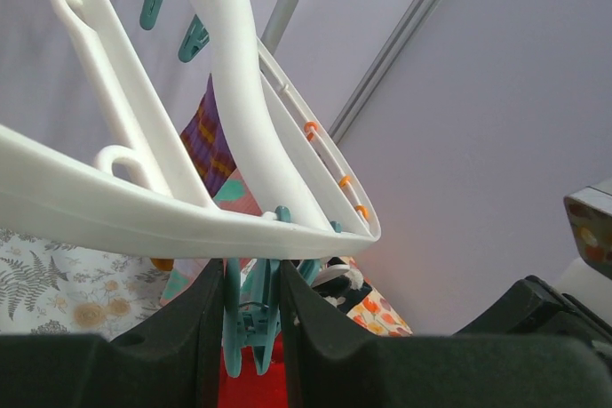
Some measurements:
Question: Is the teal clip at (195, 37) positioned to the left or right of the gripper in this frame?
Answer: left

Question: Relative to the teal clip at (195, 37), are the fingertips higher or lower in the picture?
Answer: lower

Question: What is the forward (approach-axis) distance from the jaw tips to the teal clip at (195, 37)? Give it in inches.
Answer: roughly 12.6in

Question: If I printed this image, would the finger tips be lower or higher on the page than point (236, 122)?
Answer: lower

